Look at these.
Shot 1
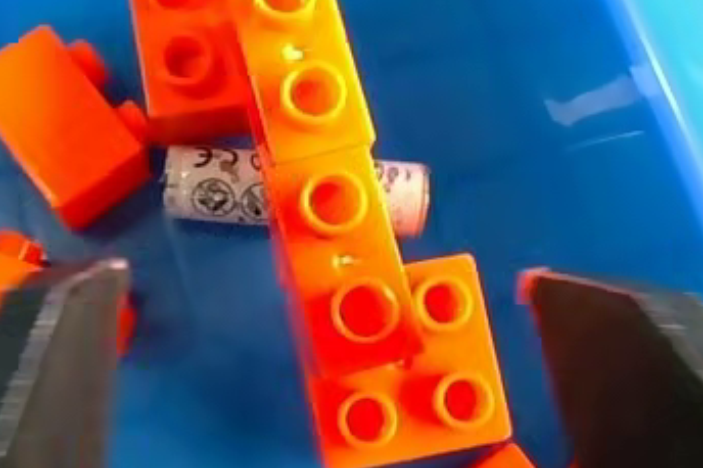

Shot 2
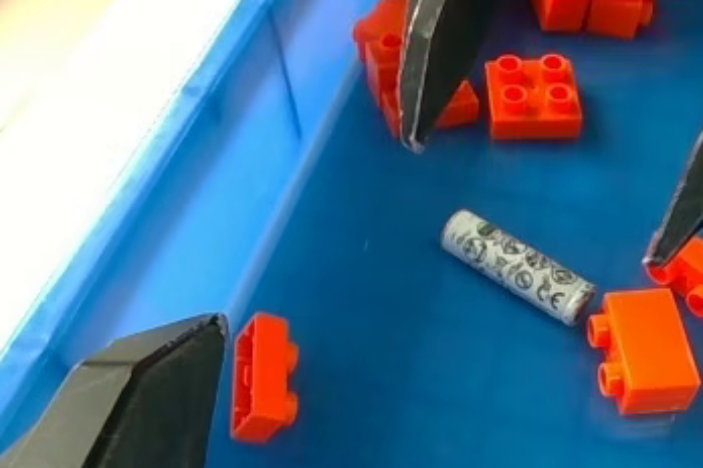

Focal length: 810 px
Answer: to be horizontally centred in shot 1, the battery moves right.
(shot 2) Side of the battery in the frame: right.
